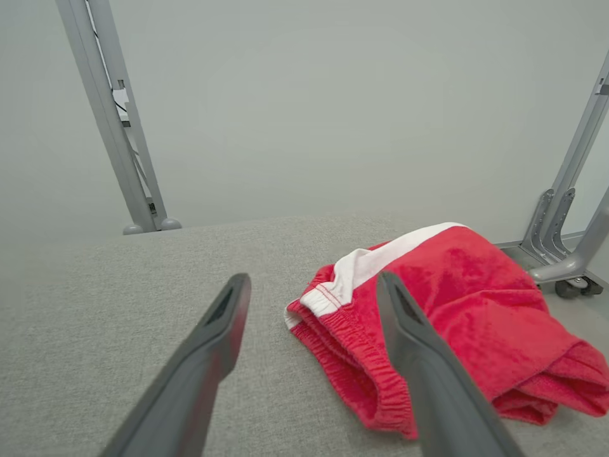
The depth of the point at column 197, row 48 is 54 cm.
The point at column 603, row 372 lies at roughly 16 cm from the camera.
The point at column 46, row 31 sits 48 cm from the camera.
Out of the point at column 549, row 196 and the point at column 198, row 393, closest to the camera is the point at column 198, row 393.
